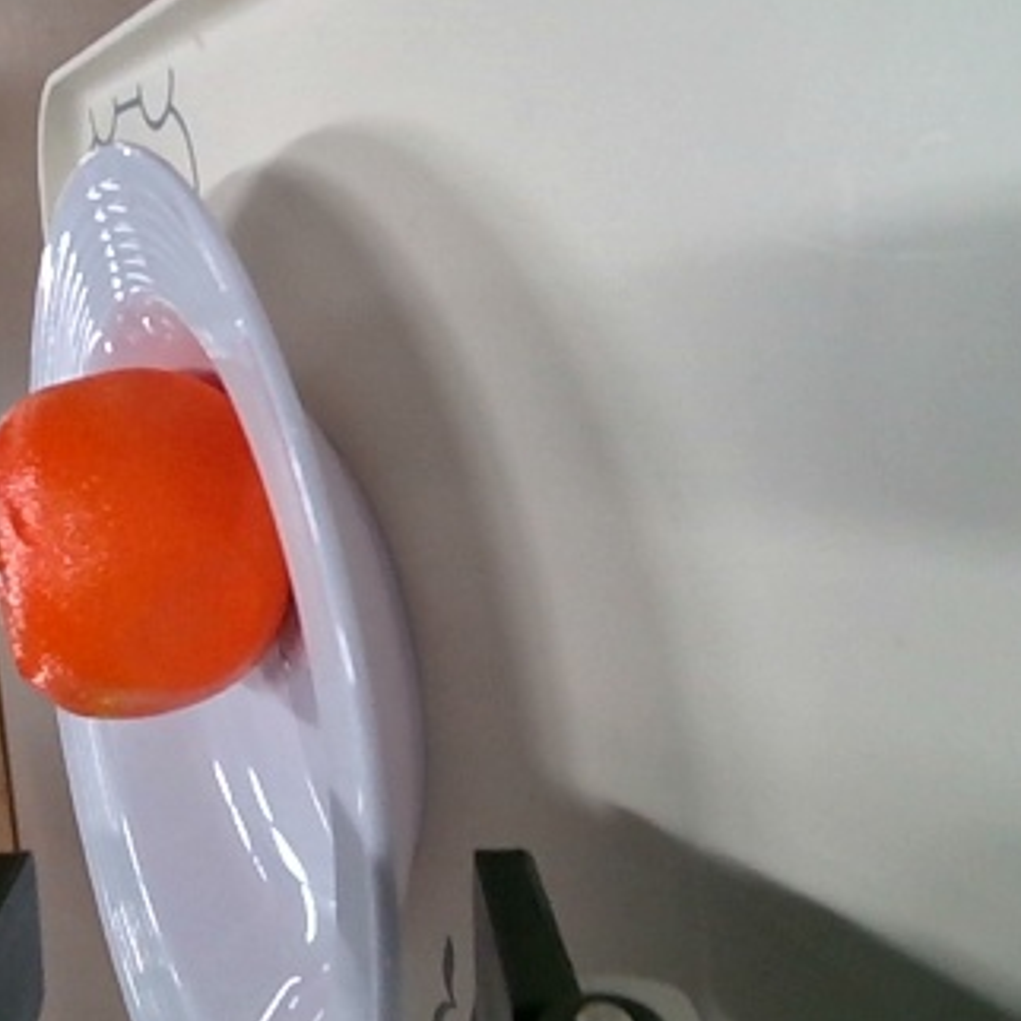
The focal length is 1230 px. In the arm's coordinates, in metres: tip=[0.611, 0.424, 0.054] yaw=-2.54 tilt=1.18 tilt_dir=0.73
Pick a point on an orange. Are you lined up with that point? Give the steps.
Orange: pixel (141, 585)
Going straight down, the gripper lands at: (368, 872)
Error right in the image ~ -0.083 m
Error up in the image ~ 0.017 m
Image right, in the arm's axes = (cos(yaw), sin(yaw)) = (cos(-2.54), sin(-2.54)) = (-0.824, -0.566)
Image up, in the arm's axes = (-sin(yaw), cos(yaw)) = (0.566, -0.824)
Move = error right * image right + error up * image up = -0.083 * (-0.824, -0.566) + 0.017 * (0.566, -0.824) = (0.078, 0.033) m
Goal = tip + move = (0.611, 0.424) + (0.078, 0.033) = (0.689, 0.457) m
Length of the move = sqrt(0.078**2 + 0.033**2) = 0.085 m
Lined up (within 0.02 m)? 0.085 >= 0.02, so no
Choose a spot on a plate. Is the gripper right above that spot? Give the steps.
Plate: pixel (245, 816)
Going straight down, the gripper lands at: (368, 872)
Error right in the image ~ -0.122 m
Error up in the image ~ -0.062 m, ignoring height (the point only appears above the landing spot because of the viewpoint)
Image right, in the arm's axes = (cos(yaw), sin(yaw)) = (cos(-2.54), sin(-2.54)) = (-0.824, -0.566)
Image up, in the arm's axes = (-sin(yaw), cos(yaw)) = (0.566, -0.824)
Move = error right * image right + error up * image up = -0.122 * (-0.824, -0.566) + (-0.062) * (0.566, -0.824) = (0.065, 0.120) m
Goal = tip + move = (0.611, 0.424) + (0.065, 0.120) = (0.676, 0.544) m
Length of the move = sqrt(0.065**2 + 0.120**2) = 0.136 m
Lined up (within 0.02 m)? 0.136 >= 0.02, so no
